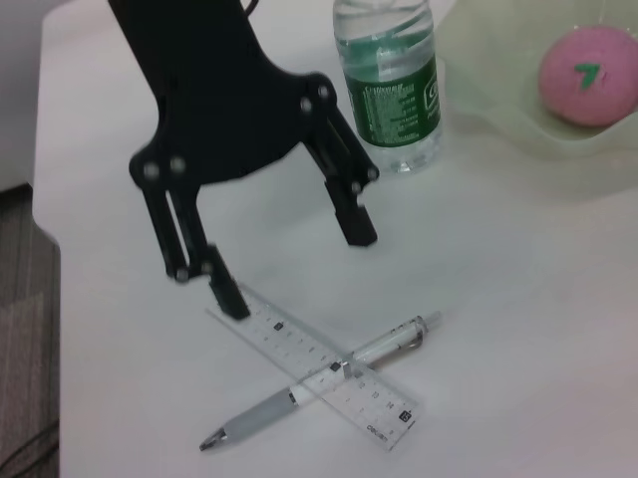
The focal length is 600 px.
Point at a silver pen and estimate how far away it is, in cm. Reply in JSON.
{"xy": [406, 336], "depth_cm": 33.9}
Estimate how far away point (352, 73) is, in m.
0.379
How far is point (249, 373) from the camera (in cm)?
35.2
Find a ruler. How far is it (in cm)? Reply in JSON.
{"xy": [382, 410], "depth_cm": 31.9}
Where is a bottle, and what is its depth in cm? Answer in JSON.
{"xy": [384, 37], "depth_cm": 35.5}
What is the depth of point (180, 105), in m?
0.224
